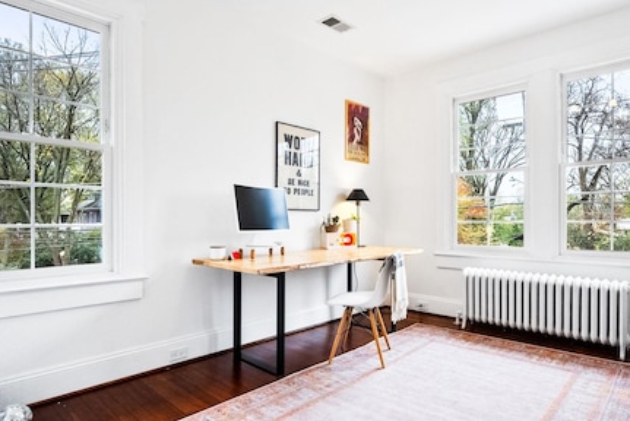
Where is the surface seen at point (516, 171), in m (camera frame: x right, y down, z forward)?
(2.06, -0.39, 3.89)

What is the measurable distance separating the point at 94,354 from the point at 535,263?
370cm

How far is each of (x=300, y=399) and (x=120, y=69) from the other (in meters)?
2.50

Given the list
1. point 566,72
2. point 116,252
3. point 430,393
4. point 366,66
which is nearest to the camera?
point 430,393

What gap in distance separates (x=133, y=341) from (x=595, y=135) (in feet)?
13.6

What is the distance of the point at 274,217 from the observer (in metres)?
3.51

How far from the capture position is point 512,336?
353 cm

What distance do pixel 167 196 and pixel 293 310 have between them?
1588mm

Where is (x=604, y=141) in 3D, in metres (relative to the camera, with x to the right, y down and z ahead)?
(2.59, -0.62, 3.33)

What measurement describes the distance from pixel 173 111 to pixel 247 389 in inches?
82.1

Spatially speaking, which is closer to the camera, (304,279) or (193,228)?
(193,228)

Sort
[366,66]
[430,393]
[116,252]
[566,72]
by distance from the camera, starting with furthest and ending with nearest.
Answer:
[366,66]
[566,72]
[116,252]
[430,393]

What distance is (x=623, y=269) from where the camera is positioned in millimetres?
3103

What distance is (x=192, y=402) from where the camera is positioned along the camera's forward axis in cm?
250

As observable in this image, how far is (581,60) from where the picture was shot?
3412mm

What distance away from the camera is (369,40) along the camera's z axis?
4.04 metres

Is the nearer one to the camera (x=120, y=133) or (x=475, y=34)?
(x=120, y=133)

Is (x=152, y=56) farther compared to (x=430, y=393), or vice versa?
(x=152, y=56)

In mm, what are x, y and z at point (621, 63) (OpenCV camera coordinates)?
(2674, -1279, 3252)

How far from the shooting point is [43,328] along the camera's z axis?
2637 millimetres

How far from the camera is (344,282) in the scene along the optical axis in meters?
4.40

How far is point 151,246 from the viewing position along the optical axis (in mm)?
3083

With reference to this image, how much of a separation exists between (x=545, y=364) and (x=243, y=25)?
3742mm
